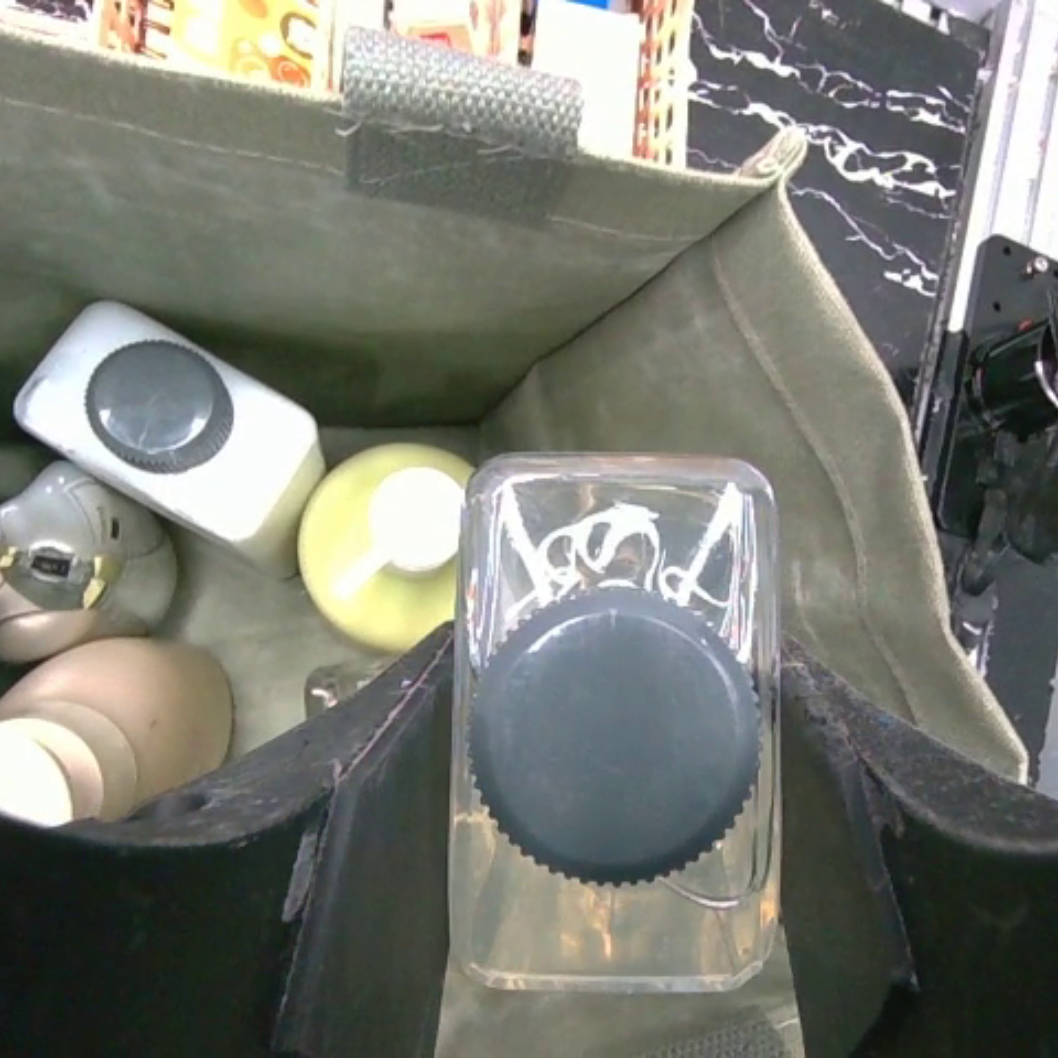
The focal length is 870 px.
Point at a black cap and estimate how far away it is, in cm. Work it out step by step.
Location: (613, 715)
Opposite edges: (511, 840), (716, 636)
Span in the image = sqrt((716 - 511)^2 + (840 - 636)^2) = 289 px
Actual span ≈ 3.3 cm
Distance from the camera = focal length * actual span / span in the image = 870 * 3.3 / 289 = 9.9 cm
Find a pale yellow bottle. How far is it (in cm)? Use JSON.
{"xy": [378, 538], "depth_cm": 26.2}
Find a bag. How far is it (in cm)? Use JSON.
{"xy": [404, 252], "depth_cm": 22.1}
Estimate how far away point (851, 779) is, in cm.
8.2
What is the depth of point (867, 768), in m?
0.08
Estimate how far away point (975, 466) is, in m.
0.52
